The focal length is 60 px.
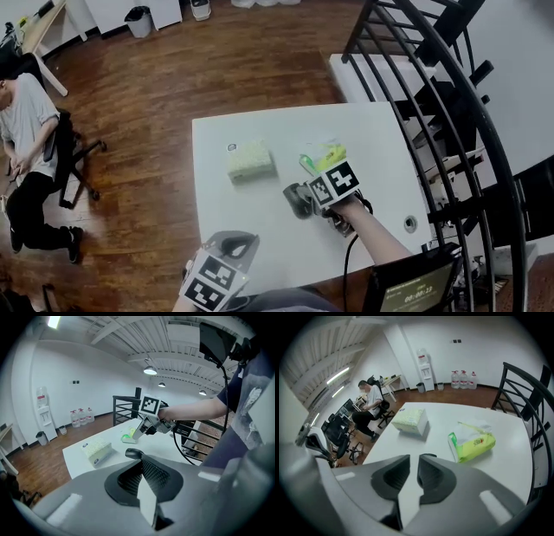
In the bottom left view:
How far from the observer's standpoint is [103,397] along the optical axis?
2.43 meters

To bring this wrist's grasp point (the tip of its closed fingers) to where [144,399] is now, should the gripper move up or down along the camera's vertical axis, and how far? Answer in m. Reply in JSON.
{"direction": "up", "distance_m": 0.139}

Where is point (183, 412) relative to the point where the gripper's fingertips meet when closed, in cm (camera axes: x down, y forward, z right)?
(-9.8, 10.2, 15.8)

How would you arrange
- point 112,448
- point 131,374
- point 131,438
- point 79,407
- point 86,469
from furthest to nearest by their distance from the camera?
point 131,374
point 79,407
point 131,438
point 112,448
point 86,469

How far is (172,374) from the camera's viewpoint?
3.31 meters

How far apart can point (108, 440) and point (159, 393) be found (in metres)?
5.08

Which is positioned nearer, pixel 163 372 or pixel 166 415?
pixel 166 415

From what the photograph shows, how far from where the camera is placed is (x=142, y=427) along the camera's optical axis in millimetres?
238

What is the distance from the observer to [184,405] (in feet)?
0.70

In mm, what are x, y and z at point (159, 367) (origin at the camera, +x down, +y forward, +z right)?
(-3735, 3317, 1345)

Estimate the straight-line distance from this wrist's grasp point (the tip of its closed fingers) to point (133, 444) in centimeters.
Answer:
34.8

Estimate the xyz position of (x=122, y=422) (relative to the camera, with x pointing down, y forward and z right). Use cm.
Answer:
(-6.7, 166.2, -42.5)

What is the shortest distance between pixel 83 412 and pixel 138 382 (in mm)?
3607

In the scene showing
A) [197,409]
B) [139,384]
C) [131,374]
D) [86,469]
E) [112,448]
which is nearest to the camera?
[197,409]

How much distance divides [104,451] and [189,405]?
42.3cm

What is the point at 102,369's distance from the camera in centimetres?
190.4

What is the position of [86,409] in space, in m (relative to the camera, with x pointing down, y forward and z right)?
(-0.551, 1.968, -1.916)

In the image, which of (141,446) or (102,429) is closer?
(141,446)

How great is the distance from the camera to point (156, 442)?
0.50 metres

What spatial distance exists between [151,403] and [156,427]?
0.285ft

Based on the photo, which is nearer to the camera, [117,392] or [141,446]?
[141,446]

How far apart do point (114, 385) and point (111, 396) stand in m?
0.57

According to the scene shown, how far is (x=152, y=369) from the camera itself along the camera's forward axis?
1959mm

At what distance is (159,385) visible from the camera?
408.4cm

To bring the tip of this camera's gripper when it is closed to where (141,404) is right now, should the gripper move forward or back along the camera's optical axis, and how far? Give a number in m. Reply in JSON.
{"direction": "forward", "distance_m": 0.104}

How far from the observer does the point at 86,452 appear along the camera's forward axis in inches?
8.87

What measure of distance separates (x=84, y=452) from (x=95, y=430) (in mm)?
1875
